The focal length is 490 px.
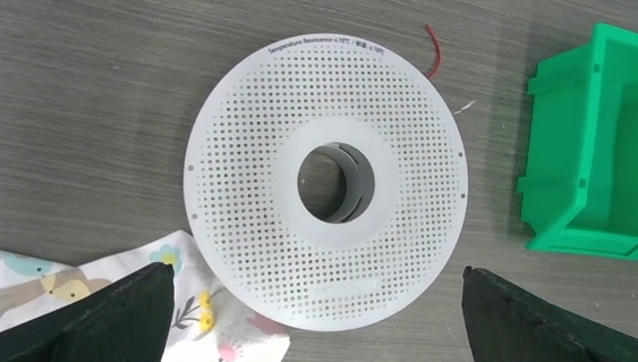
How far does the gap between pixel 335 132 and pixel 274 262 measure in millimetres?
95

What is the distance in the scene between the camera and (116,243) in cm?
35.3

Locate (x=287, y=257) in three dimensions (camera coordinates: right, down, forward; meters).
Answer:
(-0.020, 0.050, 0.316)

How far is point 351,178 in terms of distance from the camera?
37.3cm

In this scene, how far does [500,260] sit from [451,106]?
14.5cm

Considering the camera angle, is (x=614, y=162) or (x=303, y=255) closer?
(x=303, y=255)

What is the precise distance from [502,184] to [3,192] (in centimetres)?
39.4

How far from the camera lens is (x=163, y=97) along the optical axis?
14.40 inches

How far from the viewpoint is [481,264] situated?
0.430 m

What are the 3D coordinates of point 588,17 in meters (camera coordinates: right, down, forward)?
(0.256, -0.154, 0.469)

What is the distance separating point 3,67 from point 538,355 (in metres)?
0.373

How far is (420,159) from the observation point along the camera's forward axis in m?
0.345

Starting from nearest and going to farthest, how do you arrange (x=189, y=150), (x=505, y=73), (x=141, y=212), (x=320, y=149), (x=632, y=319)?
(x=189, y=150) → (x=141, y=212) → (x=320, y=149) → (x=505, y=73) → (x=632, y=319)

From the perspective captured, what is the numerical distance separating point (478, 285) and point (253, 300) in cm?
20.3

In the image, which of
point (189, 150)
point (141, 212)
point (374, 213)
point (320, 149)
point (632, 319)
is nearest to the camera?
point (189, 150)

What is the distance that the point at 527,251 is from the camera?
1.452 ft

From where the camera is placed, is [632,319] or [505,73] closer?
[505,73]

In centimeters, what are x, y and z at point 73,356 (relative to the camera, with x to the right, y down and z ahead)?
(-4.5, 3.2, 8.7)

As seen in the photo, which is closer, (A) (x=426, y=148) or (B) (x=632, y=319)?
(A) (x=426, y=148)

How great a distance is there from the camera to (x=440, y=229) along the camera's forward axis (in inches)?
13.63

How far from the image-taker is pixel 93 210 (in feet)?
1.148

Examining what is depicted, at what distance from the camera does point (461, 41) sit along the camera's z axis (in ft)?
1.417

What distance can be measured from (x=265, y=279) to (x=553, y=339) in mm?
240
